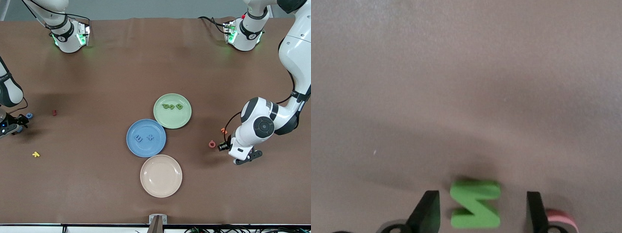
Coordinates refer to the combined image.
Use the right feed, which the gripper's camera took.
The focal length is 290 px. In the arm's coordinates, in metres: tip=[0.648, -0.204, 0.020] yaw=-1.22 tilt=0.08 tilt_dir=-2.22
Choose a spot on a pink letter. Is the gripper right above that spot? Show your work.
Pink letter: at (561, 217)
Where the gripper would land: (482, 200)
Offset right in the image ≈ 0.051 m
Offset up in the image ≈ -0.014 m
Image right, in the arm's axes = (cos(yaw), sin(yaw)) = (cos(-1.22), sin(-1.22)) = (0.344, -0.939)
Image up, in the arm's axes = (-sin(yaw), cos(yaw)) = (0.939, 0.344)
Move = offset right × image right + offset up × image up = 0.051 × (0.344, -0.939) + (-0.014) × (0.939, 0.344) = (0.004, -0.053) m
Target = tip + move = (0.648, -0.204) + (0.004, -0.053) = (0.652, -0.257) m
Length of the move = √(0.004² + (-0.053)²) = 0.053 m
Lined up (within 0.02 m)? 0.053 ≥ 0.02, so no
